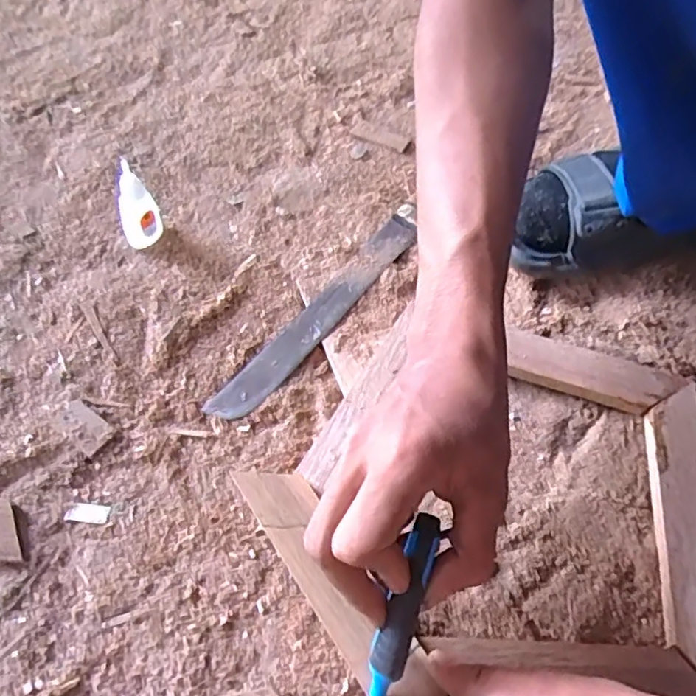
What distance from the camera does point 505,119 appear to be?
0.302 m

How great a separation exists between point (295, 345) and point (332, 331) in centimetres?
3.2

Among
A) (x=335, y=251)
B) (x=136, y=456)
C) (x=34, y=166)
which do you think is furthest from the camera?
(x=34, y=166)

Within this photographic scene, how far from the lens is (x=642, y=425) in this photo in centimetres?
40.0

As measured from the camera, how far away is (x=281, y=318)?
452mm

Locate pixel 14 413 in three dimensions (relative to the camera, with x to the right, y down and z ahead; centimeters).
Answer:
(-23.7, 4.6, 39.3)

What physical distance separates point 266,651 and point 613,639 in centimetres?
20.2

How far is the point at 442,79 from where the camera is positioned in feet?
1.007

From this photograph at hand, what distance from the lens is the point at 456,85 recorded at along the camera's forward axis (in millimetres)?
303

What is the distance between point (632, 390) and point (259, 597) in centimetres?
29.0

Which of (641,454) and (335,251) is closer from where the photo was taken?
(641,454)

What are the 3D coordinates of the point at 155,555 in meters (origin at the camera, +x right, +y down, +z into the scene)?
(-0.119, 0.128, 0.342)

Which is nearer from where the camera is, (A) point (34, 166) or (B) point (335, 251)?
(B) point (335, 251)

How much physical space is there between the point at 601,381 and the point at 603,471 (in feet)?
0.207

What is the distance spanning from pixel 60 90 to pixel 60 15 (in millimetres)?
170

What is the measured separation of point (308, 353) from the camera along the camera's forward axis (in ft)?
1.403

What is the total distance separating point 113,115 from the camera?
1.964 feet

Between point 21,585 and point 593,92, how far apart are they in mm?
689

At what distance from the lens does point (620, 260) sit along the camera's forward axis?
1.524 feet

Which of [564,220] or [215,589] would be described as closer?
[215,589]

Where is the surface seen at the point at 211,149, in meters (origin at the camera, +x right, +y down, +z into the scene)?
(-0.140, -0.203, 0.567)

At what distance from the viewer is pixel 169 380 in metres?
0.414

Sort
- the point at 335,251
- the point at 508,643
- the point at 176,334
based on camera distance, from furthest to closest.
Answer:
the point at 335,251
the point at 176,334
the point at 508,643
